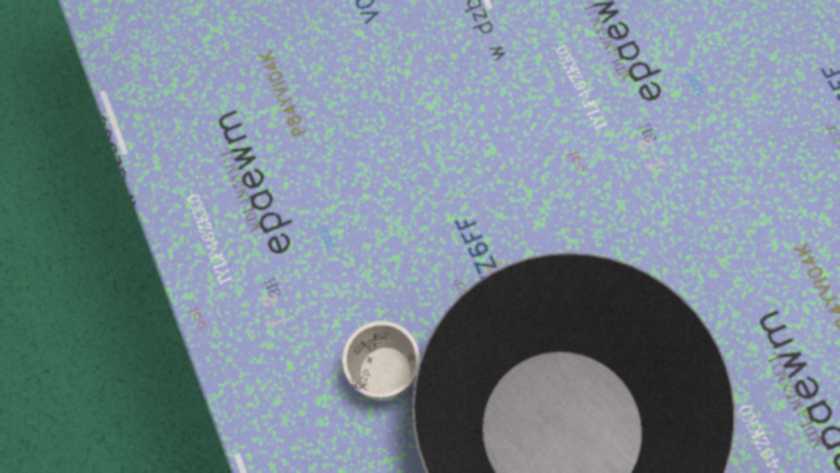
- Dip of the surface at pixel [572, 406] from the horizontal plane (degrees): 0
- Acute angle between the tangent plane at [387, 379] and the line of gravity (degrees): 90
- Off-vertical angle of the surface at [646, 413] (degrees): 26
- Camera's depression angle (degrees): 72
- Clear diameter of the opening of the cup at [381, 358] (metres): 0.046
